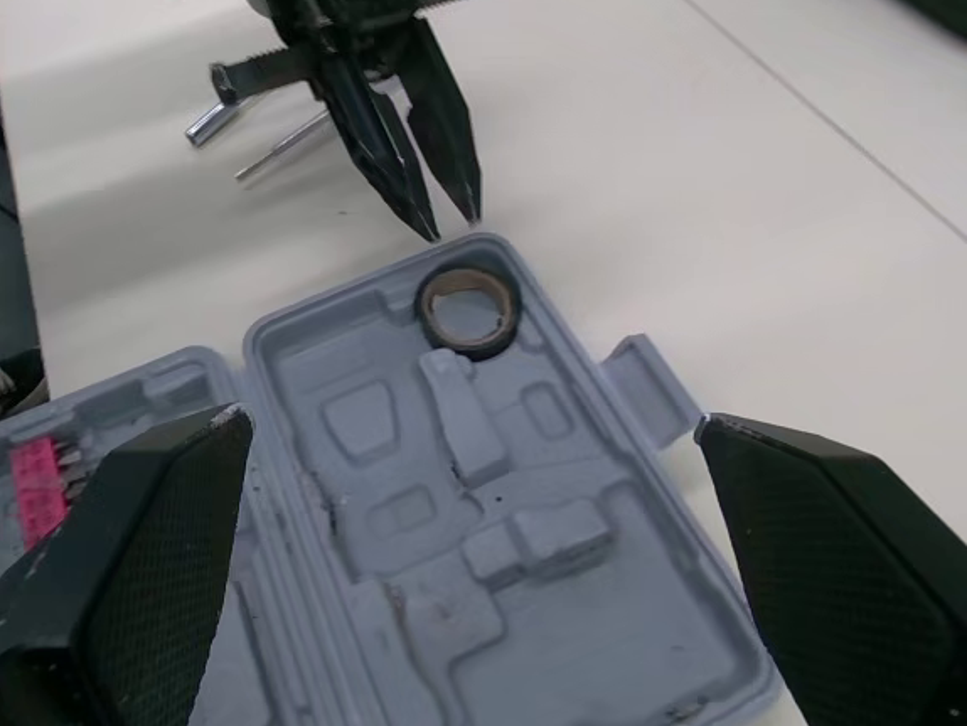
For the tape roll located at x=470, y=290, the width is 4.0 cm.
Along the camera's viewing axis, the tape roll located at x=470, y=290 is 27.9 cm out.
